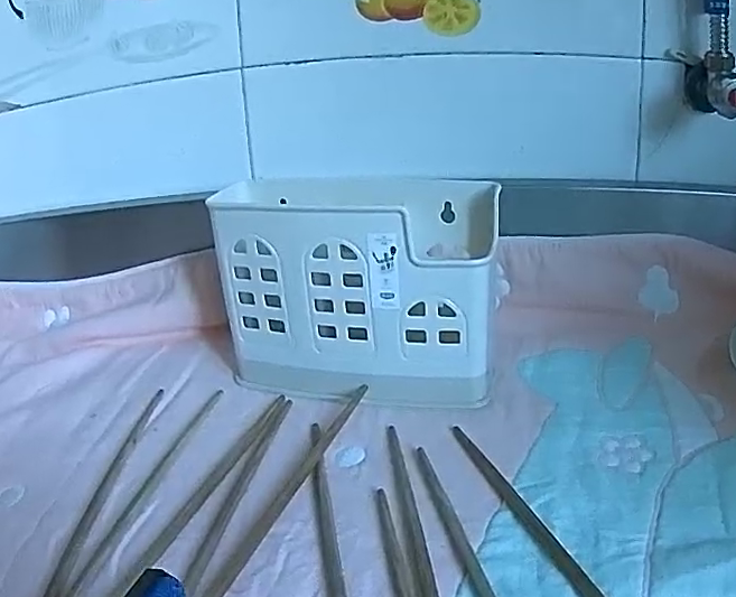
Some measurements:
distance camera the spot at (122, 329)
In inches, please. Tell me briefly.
About 23.4 inches from the camera.

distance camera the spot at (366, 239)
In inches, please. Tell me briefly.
About 17.0 inches from the camera.

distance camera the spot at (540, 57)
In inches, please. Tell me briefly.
About 20.7 inches from the camera.

